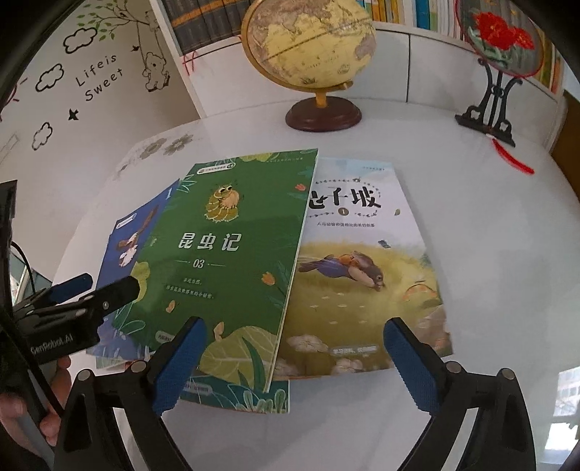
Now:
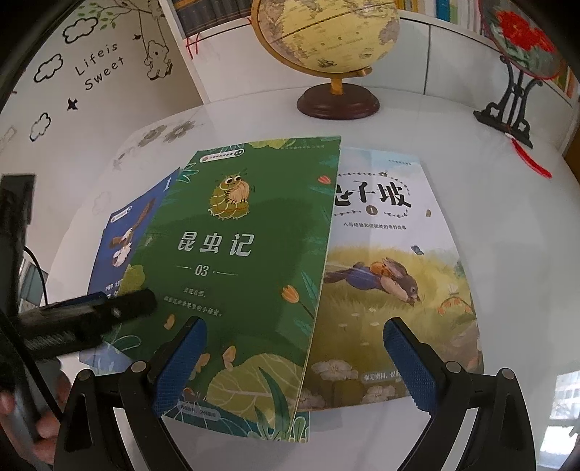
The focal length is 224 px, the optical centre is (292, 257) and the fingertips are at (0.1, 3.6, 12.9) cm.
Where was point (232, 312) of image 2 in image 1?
[222, 295]
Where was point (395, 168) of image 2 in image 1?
[368, 174]
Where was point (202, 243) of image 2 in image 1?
[199, 241]
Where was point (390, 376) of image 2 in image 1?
[357, 351]
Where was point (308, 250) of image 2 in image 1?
[283, 244]
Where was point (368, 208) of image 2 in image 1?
[340, 210]
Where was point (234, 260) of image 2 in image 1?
[225, 254]
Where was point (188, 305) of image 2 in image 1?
[187, 292]
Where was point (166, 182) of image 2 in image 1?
[167, 192]
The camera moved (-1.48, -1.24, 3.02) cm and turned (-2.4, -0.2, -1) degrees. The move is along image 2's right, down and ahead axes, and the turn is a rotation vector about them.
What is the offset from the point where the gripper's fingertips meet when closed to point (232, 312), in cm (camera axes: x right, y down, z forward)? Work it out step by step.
In image 1: (222, 295)
Lens distortion: small
Without the rotation = (222, 295) rotated by (2.4, 0.2, 1) degrees = (223, 284)
Disparity in y = 284 − 312 = -28 px
Pixels from centre = 284 − 257 = 27 px
Depth = (focal length × move down − pixels from centre × move ahead) ÷ disparity = (224 × (-1.24) − 27 × 3.02) ÷ (-28) = (-277.76 − 81.54) ÷ (-28) = -359.3 ÷ (-28) = 12.8 cm
Right of the camera ≈ -3.6 cm
Down from the camera ≈ 3.4 cm
From the fingertips = (right, down, depth) − fingertips = (-3.6, 3.4, 12.8) − (0.1, 3.6, 12.9) = (-3.7, -0.2, -0.1) cm
Would closing now pinch that exact spot? maybe
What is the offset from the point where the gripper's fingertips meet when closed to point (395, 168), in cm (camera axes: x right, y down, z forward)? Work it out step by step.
In image 1: (368, 174)
Lens distortion: too large to triangulate
Depth by eye ≈ 19.7 cm
Right of the camera ≈ 10.4 cm
Down from the camera ≈ -9.0 cm
From the fingertips = (right, down, depth) − fingertips = (10.4, -9.0, 19.7) − (0.1, 3.6, 12.9) = (10.3, -12.6, 6.8) cm
Would closing now pinch that exact spot? no
